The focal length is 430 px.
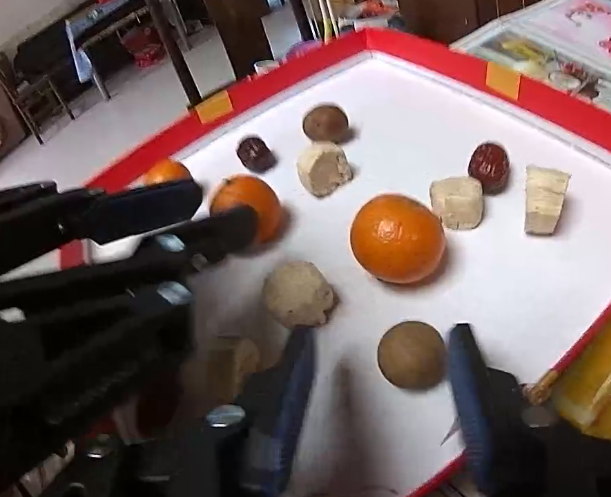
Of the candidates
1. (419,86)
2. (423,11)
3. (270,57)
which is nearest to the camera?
(419,86)

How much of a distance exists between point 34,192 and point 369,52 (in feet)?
0.862

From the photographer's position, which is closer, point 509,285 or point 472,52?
point 509,285

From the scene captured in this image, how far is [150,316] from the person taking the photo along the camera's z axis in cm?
9.1

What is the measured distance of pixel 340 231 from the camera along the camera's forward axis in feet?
0.633

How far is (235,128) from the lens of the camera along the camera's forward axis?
0.962 feet

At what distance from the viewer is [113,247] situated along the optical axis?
0.242 m

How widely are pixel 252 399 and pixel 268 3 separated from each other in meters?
3.906

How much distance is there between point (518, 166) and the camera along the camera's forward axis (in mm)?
187

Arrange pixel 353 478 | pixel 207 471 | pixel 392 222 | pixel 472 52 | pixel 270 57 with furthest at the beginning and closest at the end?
pixel 270 57
pixel 472 52
pixel 392 222
pixel 353 478
pixel 207 471

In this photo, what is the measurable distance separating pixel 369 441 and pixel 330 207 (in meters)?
0.115

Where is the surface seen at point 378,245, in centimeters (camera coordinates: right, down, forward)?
(2.5, -0.1, 14.7)

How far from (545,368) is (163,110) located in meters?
2.728

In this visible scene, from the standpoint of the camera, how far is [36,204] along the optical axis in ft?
0.445

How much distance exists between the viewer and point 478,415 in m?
0.076

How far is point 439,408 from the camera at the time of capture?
0.417 feet

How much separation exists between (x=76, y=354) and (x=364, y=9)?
1974 mm

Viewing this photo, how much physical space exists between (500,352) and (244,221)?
0.104m

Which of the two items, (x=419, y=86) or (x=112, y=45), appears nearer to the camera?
(x=419, y=86)

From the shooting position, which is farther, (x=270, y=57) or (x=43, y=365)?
(x=270, y=57)

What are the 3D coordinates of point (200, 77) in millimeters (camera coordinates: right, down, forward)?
(-752, -1146, 2687)

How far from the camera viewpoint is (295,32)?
269.4 centimetres

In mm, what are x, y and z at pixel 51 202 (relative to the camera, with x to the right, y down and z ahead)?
(-96, -16, 138)
